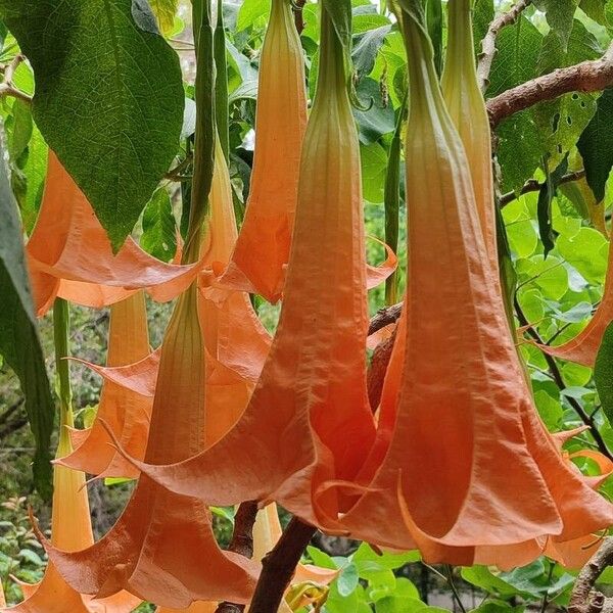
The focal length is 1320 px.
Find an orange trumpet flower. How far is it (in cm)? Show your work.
Location: (118, 399)
Endpoints: (101, 477), (140, 291)
Apparent size = √((140 − 101)² + (477 − 291)²) = 190 px
Actual size ≈ 12.4 cm
Distance from the camera = focal length × actual size / apparent size = 1320 × 12.4 / 190 = 86.1 cm
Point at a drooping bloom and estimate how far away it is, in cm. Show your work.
Location: (158, 514)
Endpoints: (155, 600), (217, 174)
Apparent size = √((217 − 155)² + (600 − 174)²) = 430 px
Actual size ≈ 22.5 cm
Distance from the camera = focal length × actual size / apparent size = 1320 × 22.5 / 430 = 69.1 cm
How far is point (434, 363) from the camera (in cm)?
59.8
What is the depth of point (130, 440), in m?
0.845
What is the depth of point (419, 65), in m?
0.637
